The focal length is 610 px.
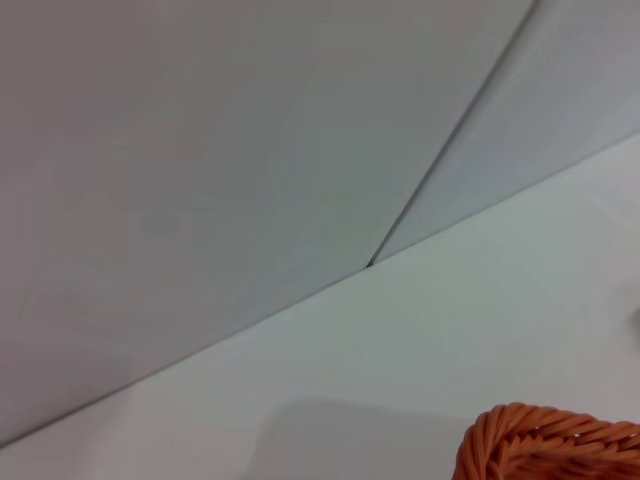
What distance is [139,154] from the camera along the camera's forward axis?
0.529ft

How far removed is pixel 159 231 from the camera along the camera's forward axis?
0.644ft

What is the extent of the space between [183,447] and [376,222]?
143 mm

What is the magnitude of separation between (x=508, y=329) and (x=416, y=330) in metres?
0.062

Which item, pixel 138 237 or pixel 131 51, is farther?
pixel 138 237

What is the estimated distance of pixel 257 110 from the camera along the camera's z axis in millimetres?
177

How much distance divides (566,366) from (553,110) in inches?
5.99

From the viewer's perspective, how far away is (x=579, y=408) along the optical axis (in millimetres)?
354

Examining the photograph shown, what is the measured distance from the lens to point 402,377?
0.336 m

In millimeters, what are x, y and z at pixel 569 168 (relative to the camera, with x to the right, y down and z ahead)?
(203, -59, 488)

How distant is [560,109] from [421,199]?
0.101m

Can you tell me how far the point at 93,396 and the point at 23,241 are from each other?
0.134 meters

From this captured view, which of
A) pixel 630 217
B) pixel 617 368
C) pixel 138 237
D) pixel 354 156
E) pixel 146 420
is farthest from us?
pixel 630 217

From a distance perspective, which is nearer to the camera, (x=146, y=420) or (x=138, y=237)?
(x=138, y=237)

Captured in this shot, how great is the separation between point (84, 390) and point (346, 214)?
13.8cm

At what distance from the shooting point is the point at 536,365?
365 mm

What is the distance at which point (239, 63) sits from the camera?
157 mm

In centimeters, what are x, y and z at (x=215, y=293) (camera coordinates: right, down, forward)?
(-4.2, 2.2, 26.3)

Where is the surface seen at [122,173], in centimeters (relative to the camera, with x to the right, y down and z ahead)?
(-5.1, -1.9, 16.4)

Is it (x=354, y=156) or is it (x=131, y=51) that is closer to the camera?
(x=131, y=51)

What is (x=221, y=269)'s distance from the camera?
0.247 m

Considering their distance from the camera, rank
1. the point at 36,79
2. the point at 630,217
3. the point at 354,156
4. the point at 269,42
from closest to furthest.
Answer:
the point at 36,79, the point at 269,42, the point at 354,156, the point at 630,217

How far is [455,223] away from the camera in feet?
1.363
